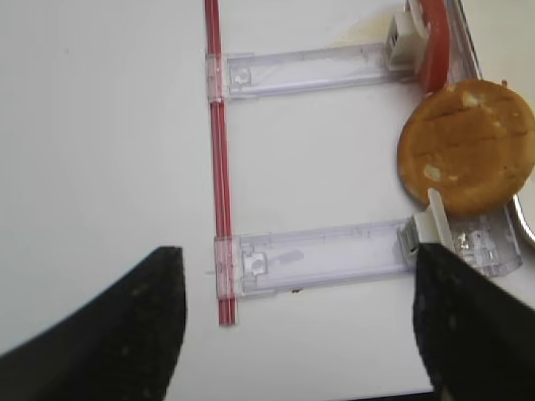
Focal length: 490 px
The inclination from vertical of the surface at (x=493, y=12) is 89°.
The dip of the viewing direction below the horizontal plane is 72°.
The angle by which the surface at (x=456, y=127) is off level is 38°.
